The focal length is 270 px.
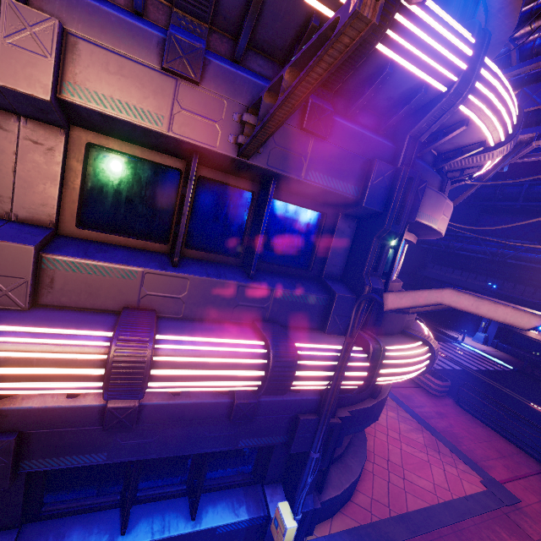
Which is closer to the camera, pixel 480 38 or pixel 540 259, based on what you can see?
pixel 480 38

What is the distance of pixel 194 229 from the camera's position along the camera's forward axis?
4348mm

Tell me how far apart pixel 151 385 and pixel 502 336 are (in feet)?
113

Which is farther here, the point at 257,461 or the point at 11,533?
the point at 257,461

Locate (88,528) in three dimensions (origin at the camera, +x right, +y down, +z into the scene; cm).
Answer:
(-303, 429, 449)

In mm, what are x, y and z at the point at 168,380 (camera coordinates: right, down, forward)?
(-1187, 1286, 3152)

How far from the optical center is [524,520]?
7.70 metres

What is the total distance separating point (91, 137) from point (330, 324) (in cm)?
444

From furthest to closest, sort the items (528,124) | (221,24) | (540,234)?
(540,234) → (528,124) → (221,24)

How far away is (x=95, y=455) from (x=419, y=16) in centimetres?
715

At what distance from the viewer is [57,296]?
327 centimetres

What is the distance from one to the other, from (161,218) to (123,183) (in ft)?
2.21

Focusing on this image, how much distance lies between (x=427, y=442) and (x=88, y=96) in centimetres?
1338

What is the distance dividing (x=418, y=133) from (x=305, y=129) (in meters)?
1.96

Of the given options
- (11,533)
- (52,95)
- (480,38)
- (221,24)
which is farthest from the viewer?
(11,533)

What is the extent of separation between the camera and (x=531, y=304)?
24781mm

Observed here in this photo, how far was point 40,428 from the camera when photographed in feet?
11.6

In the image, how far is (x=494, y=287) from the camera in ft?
87.6

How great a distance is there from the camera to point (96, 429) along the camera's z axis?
3826 mm

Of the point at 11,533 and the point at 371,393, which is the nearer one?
the point at 11,533

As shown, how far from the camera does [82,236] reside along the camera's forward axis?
12.0 feet

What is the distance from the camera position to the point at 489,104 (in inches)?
163

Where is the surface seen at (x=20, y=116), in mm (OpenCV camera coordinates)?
(-2850, -1760, 3086)
